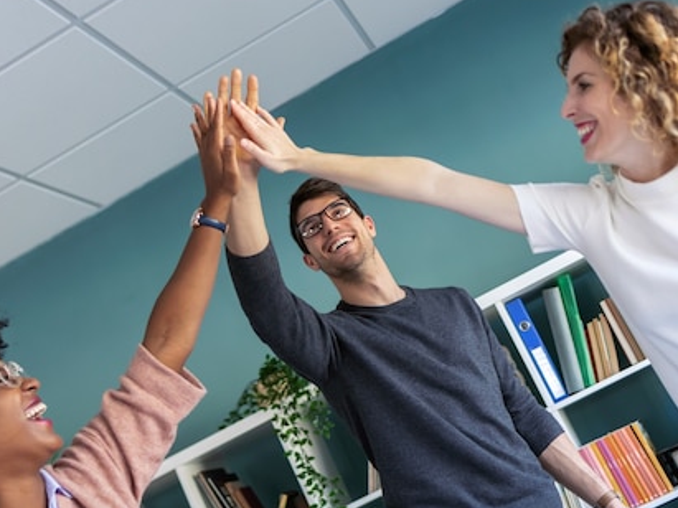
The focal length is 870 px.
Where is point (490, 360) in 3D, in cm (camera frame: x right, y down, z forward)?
(37, 26, 210)

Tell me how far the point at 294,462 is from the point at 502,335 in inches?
35.5

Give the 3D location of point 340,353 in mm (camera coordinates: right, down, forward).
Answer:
(4, 229, 1988)

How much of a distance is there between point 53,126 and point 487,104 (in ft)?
5.32

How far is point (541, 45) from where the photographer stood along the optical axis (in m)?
3.37

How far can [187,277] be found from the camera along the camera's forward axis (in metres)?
1.66

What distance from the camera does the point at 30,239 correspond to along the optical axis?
379cm

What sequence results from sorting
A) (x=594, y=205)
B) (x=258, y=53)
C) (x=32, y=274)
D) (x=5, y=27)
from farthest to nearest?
1. (x=32, y=274)
2. (x=258, y=53)
3. (x=5, y=27)
4. (x=594, y=205)

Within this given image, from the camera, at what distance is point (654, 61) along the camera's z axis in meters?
1.37

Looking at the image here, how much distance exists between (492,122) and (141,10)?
4.62 ft

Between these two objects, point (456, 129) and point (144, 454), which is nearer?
point (144, 454)

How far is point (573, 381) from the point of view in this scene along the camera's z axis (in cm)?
286

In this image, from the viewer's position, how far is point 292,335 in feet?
6.02

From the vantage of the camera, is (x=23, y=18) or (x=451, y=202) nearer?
(x=451, y=202)

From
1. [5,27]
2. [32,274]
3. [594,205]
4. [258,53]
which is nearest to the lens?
[594,205]

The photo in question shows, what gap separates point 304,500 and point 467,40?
1881 mm

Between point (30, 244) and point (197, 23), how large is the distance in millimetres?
1487

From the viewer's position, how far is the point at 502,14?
135 inches

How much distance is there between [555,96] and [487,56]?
316mm

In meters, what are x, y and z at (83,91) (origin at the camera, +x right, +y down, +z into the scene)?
(-0.86, -0.55, 2.96)

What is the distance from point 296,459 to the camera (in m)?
2.87

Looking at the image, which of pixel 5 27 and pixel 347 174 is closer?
pixel 347 174

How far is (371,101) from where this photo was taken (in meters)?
3.54
